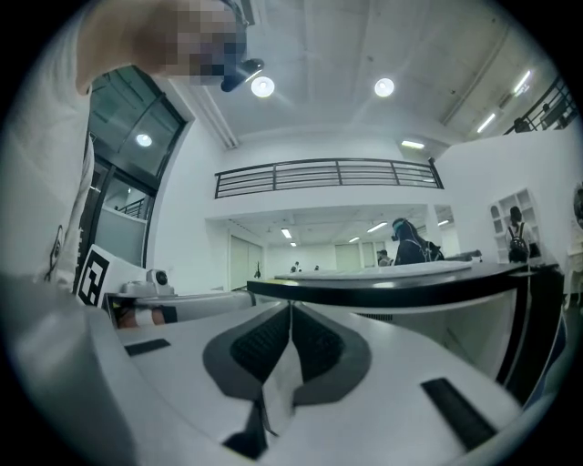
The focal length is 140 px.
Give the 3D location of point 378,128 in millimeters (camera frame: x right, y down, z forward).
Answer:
(2666, -3354, 3312)

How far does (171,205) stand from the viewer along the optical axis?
198.7 cm

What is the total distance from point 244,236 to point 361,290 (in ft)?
17.814

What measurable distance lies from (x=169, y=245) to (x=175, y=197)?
0.898 metres

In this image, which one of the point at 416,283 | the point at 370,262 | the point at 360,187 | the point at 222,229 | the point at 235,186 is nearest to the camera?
the point at 416,283

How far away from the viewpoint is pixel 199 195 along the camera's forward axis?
2734mm

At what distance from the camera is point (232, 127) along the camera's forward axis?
10.554ft

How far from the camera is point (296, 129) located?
11.408 feet

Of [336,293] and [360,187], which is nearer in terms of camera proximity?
[336,293]

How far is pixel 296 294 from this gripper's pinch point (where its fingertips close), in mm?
97

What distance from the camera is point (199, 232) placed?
2.732 metres

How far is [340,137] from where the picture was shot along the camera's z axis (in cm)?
344.0

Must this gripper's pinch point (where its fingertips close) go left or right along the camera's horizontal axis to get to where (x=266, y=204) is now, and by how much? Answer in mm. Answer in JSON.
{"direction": "left", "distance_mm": 602}

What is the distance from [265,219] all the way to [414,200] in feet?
13.442

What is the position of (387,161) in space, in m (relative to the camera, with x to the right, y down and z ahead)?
(2.532, -1.977, 3.057)

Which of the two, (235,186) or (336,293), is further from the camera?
(235,186)

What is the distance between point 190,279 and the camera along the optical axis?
2.348 m

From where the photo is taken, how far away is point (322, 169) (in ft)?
10.420

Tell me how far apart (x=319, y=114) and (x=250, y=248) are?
5581 millimetres

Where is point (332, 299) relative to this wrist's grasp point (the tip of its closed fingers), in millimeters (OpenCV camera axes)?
(56, 32, 56)

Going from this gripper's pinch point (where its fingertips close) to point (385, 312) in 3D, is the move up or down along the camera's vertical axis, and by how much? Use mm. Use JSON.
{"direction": "down", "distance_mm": 35}

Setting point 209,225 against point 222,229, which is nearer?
point 209,225

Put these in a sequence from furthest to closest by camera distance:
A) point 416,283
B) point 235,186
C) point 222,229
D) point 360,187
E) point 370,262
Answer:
point 370,262 → point 222,229 → point 235,186 → point 360,187 → point 416,283

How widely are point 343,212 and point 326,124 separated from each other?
2682mm

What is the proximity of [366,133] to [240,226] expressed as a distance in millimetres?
5211

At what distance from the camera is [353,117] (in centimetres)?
310.7

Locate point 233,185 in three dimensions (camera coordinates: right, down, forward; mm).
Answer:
(-1577, -1258, 3252)
